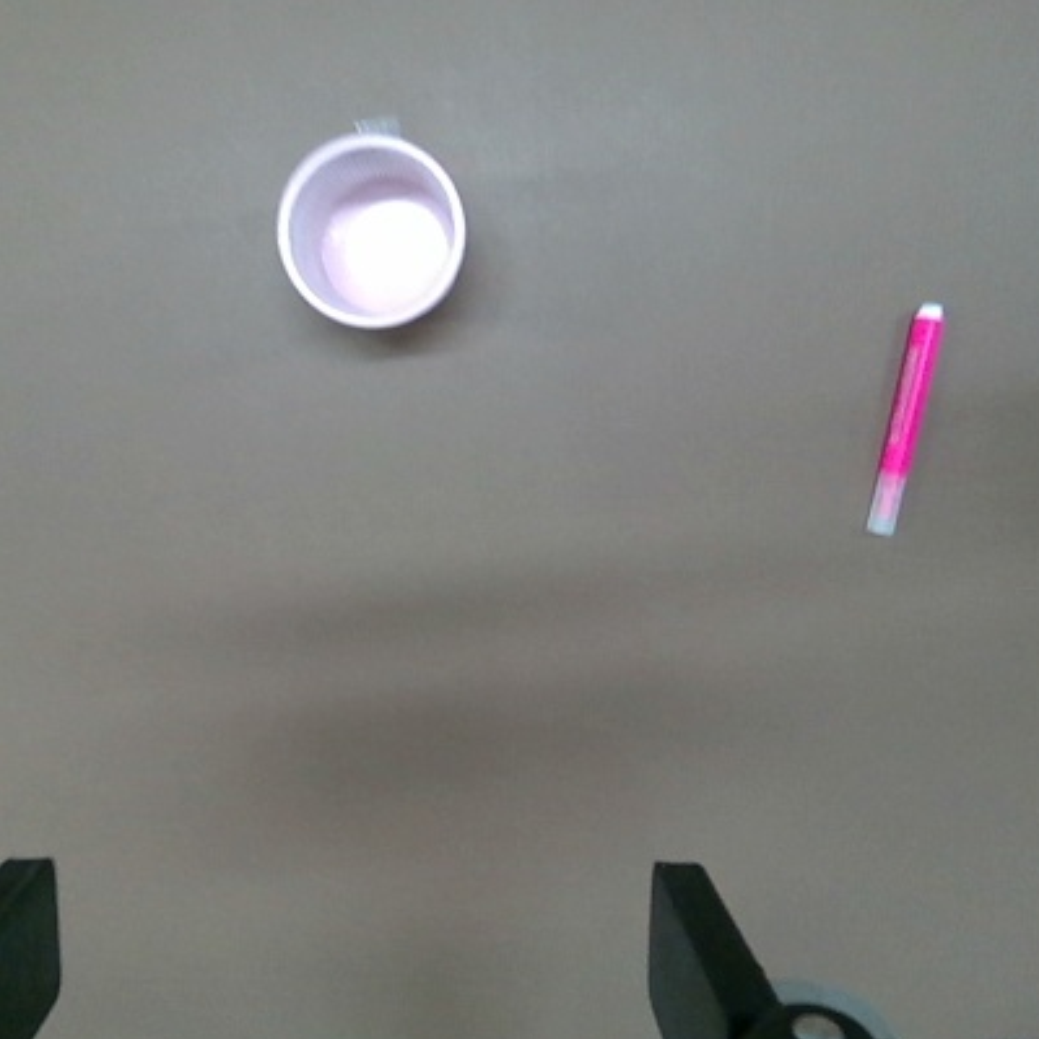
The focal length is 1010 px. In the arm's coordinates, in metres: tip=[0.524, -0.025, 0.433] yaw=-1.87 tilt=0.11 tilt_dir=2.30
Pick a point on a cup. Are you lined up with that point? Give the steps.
Cup: pixel (370, 227)
Going straight down, the gripper lands at: (444, 478)
Error right in the picture ≈ -0.038 m
Error up in the picture ≈ 0.142 m
Picture right, in the arm's axes = (cos(yaw), sin(yaw)) = (cos(-1.87), sin(-1.87)) = (-0.295, -0.956)
Picture up, in the arm's axes = (-sin(yaw), cos(yaw)) = (0.956, -0.295)
Move = error right * picture right + error up * picture up = -0.038 * (-0.295, -0.956) + 0.142 * (0.956, -0.295) = (0.147, -0.006) m
New position = tip + move = (0.524, -0.025) + (0.147, -0.006) = (0.671, -0.031) m
Distance to move = sqrt(0.147^2 + (-0.006)^2) = 0.147 m
Lined up (within 0.02 m)? 0.147 >= 0.02, so no
